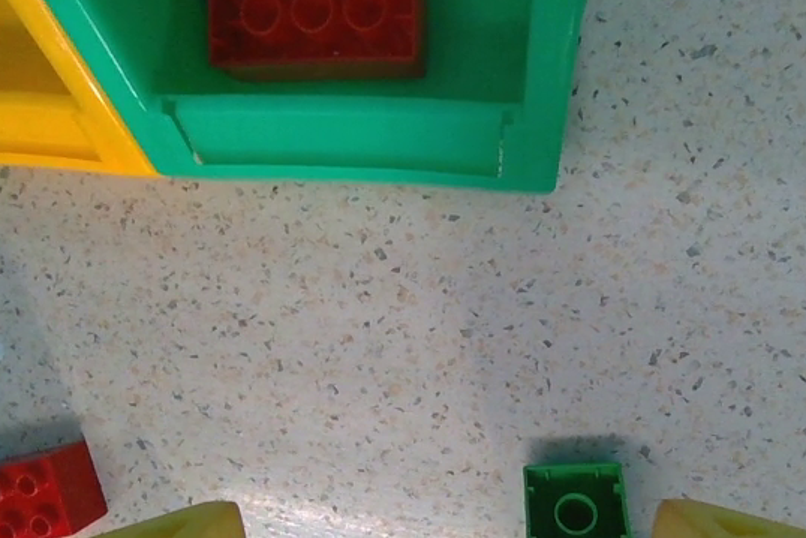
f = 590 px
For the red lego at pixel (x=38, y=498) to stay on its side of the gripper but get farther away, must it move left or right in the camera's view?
Left
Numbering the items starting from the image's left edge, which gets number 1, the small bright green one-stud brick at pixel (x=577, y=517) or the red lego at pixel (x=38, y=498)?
The red lego
